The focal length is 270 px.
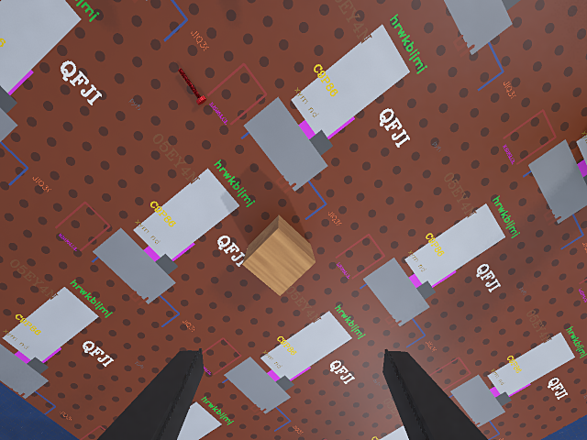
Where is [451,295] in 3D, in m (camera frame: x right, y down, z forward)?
(0.144, 0.069, 0.249)

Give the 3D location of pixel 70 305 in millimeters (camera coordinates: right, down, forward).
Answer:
(-193, 74, 237)

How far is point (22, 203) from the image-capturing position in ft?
0.697

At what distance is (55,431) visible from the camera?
1250mm

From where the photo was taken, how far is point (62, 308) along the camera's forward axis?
0.778 feet

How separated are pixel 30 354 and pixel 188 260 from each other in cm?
17.3

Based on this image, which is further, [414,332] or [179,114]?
[414,332]

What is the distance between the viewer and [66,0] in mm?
180

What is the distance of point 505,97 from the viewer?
206mm

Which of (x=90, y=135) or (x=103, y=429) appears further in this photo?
(x=103, y=429)

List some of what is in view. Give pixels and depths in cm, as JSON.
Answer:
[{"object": "bolt", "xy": [186, 79], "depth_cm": 19.0}, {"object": "cube", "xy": [279, 256], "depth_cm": 19.3}]

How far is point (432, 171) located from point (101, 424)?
389 millimetres

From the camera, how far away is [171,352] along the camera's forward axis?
0.253 meters

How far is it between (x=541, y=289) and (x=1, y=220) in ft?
1.516

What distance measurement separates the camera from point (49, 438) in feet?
4.135

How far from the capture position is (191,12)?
184 millimetres

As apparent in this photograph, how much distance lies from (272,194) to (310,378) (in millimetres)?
184

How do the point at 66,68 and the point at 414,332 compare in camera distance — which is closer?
the point at 66,68
